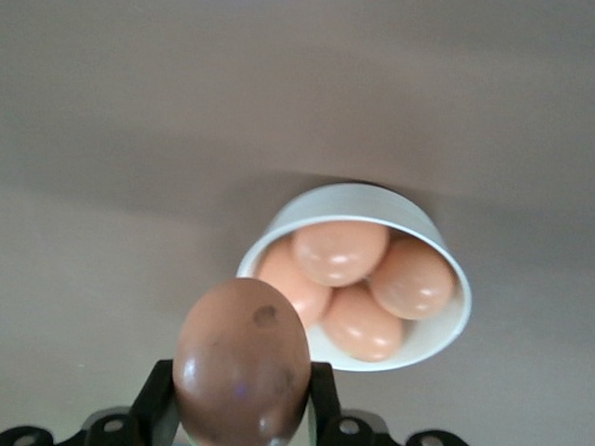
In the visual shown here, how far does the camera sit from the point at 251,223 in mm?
279

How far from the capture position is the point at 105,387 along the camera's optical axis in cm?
43.3

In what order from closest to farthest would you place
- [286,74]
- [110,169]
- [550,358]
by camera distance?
[286,74], [110,169], [550,358]

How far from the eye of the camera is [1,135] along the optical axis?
0.856 feet

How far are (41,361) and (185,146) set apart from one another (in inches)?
11.68

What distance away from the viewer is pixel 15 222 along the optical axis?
30.6cm

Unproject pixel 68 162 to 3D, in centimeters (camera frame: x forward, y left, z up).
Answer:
(26.7, 13.5, 3.6)

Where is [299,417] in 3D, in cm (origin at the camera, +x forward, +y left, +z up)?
(14.0, -0.1, -5.8)

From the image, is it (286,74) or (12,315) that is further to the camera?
(12,315)

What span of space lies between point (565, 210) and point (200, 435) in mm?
210

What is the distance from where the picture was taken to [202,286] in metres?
0.320

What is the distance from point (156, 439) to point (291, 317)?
5.2cm

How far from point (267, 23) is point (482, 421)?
13.41 inches

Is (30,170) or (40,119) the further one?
(30,170)

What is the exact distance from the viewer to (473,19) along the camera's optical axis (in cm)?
19.3

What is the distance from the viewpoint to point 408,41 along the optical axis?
201mm

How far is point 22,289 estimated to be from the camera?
0.352 m

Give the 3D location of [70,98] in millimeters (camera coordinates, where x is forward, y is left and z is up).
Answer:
(240, 120, 66)

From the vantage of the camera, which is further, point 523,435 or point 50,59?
point 523,435

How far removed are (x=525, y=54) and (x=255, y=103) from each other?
12.1 cm

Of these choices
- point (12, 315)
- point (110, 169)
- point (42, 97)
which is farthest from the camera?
point (12, 315)

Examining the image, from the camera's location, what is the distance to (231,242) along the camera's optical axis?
0.953 feet

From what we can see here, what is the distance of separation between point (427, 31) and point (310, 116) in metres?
0.064
